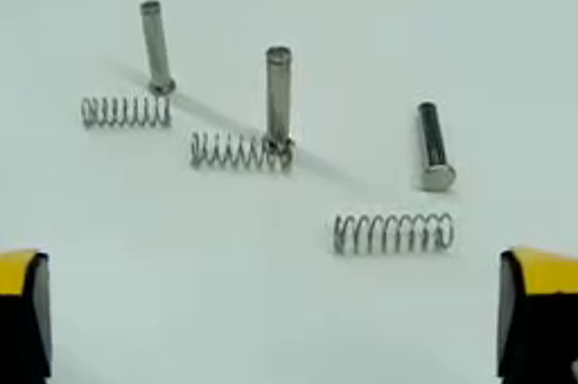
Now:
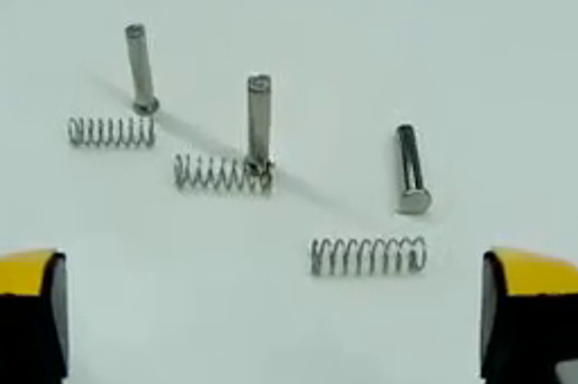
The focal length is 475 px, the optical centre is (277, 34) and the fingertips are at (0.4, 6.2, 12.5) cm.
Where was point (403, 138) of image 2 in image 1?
[425, 116]
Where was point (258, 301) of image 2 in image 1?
[277, 281]
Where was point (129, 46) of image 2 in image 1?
[144, 23]
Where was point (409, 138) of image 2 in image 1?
[431, 116]
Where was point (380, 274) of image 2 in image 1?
[405, 252]
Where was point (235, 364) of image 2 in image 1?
[251, 348]
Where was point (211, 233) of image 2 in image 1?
[227, 213]
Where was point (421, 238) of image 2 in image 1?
[447, 214]
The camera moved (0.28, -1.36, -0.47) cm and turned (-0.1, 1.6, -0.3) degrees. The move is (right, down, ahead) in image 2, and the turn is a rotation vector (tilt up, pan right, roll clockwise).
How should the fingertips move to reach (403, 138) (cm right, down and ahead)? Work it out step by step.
In image 1: (425, 116)
Lens distortion: small
Without the rotation = (425, 116) rotated by (0.1, -1.6, 0.3) degrees = (410, 115)
Shift in y = 115 − 138 = -23 px
Pixels from centre = 115 − 34 = 81 px
Depth = (focal length × move down − pixels from centre × move ahead) / shift = (475 × (-1.36) − 81 × (-0.47)) / (-23) = (-646 − (-38.07)) / (-23) = -607.93 / (-23) = 26.4 cm
Right of the camera ≈ 7.3 cm
Down from the camera ≈ 6.0 cm
From the fingertips = (right, down, depth) − fingertips = (7.3, 6.0, 26.4) − (0.4, 6.2, 12.5) = (6.9, -0.2, 13.9) cm
Between the fingers? no
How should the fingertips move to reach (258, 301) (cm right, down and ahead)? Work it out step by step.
In image 1: (277, 281)
Lens distortion: too large to triangulate
Depth ≈ 18.1 cm
Right of the camera ≈ -0.8 cm
Down from the camera ≈ 11.5 cm
From the fingertips = (right, down, depth) − fingertips = (-0.8, 11.5, 18.1) − (0.4, 6.2, 12.5) = (-1.2, 5.3, 5.6) cm
Between the fingers? no
